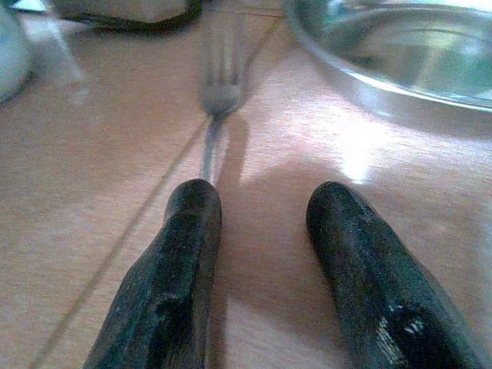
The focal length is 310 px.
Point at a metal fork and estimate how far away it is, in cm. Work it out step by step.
Pixel: (223, 84)
Edges: (201, 91), (244, 91)
Size in the image = 244 − 201 = 43 px
True size ≈ 2.1 cm
Distance from the camera = focal length × true size ÷ size in the image = 310 × 2.1 ÷ 43 = 15.1 cm
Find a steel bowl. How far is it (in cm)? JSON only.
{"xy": [413, 36], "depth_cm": 15.2}
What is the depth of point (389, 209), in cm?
9.4
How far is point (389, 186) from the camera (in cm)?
10.2
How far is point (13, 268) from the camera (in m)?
0.098
